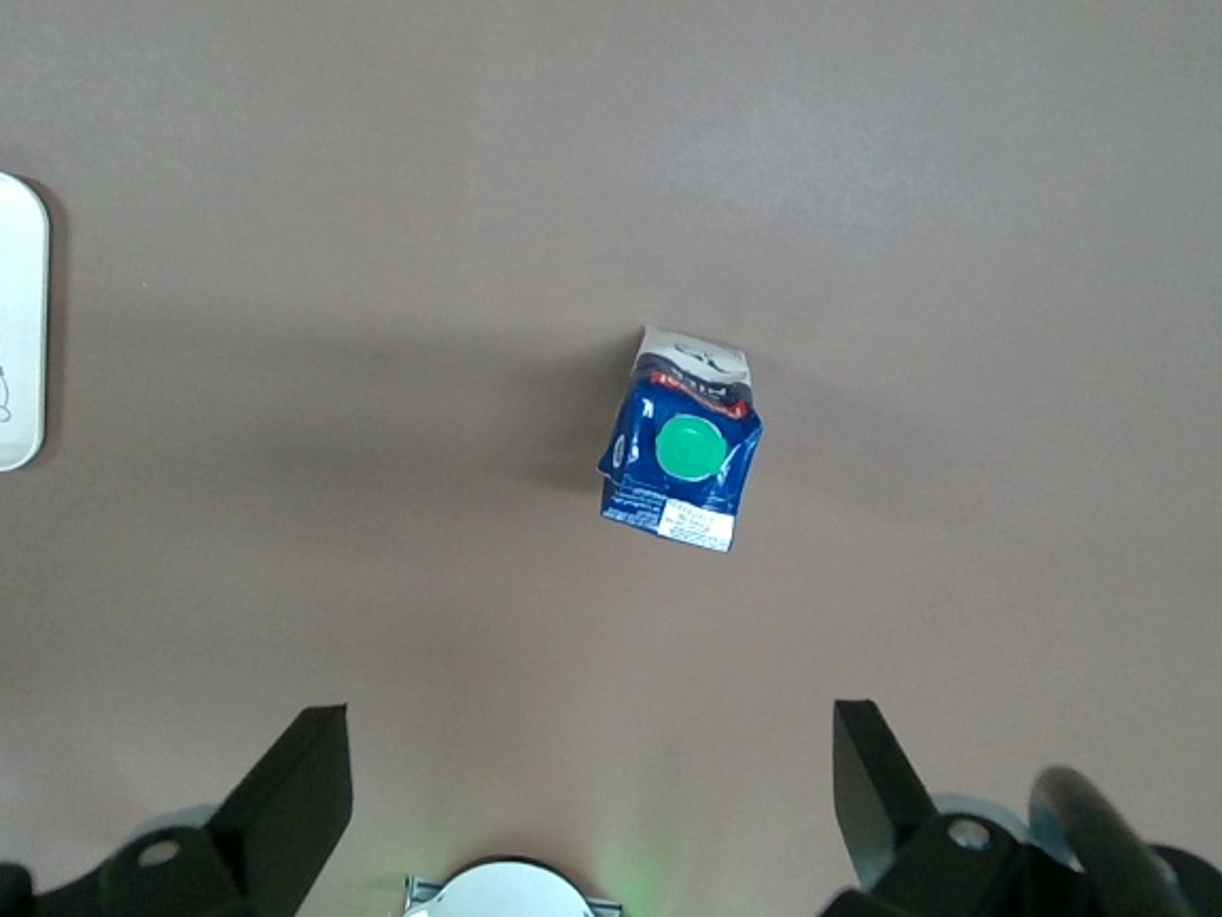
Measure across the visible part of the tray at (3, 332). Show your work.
Real size ≈ 21.8 cm
Edges: (6, 175), (6, 470)
Size in pixels = 470 - 175 = 295 px
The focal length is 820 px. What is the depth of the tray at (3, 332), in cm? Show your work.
Depth = focal length · real size / size in pixels = 820 · 21.8 / 295 = 60.6 cm
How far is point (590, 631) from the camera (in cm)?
65.1
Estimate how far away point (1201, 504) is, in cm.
62.5
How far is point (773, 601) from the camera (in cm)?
64.4
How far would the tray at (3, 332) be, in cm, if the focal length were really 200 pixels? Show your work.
Depth = focal length · real size / size in pixels = 200 · 21.8 / 295 = 14.8 cm
